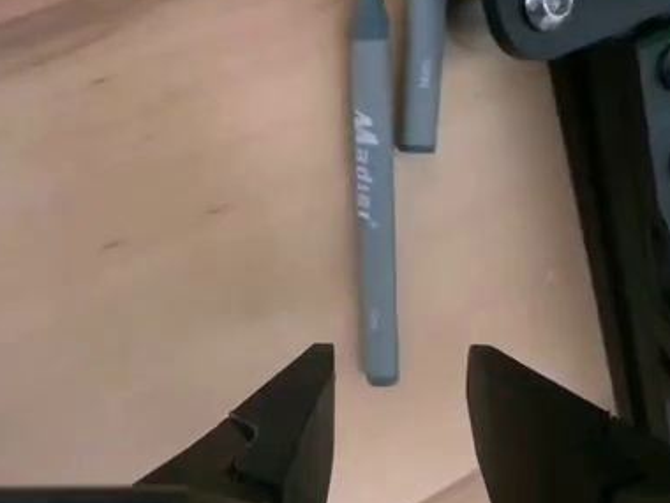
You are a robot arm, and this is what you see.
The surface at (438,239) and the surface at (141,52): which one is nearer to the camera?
The surface at (141,52)

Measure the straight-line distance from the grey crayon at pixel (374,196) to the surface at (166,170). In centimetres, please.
3.9 centimeters

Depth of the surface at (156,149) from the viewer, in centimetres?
10.3 centimeters

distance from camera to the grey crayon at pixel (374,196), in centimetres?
11.4 centimeters

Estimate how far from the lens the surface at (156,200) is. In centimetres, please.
10.4 centimeters

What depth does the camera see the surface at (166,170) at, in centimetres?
10.4 centimeters

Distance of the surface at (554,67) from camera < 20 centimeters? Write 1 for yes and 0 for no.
1

